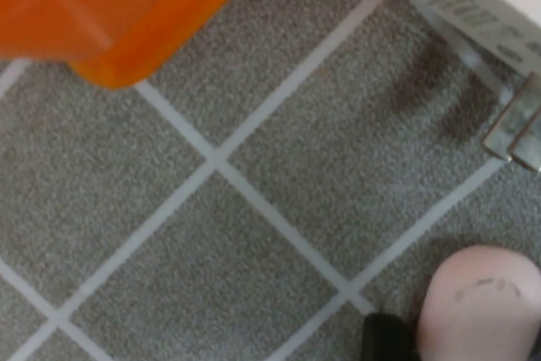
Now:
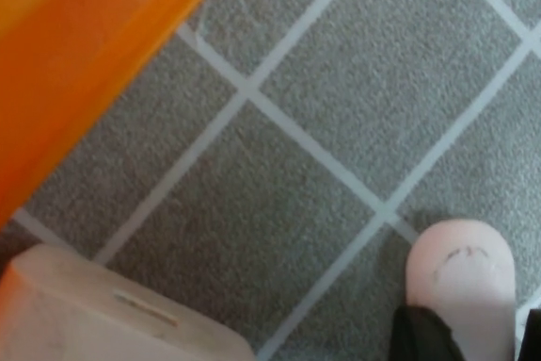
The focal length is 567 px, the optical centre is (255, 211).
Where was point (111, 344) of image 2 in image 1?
out of view
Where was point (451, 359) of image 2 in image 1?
on the gripper
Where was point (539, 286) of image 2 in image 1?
out of view
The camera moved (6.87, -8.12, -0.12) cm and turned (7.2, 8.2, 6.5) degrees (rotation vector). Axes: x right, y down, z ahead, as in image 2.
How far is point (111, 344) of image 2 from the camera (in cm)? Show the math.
Same point in image 1: out of view, so can't triangulate
Estimated depth ≈ 8.8 cm
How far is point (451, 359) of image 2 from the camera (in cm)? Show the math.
Same point in image 1: it moves with the camera, so can't triangulate
Estimated depth ≈ 8.9 cm
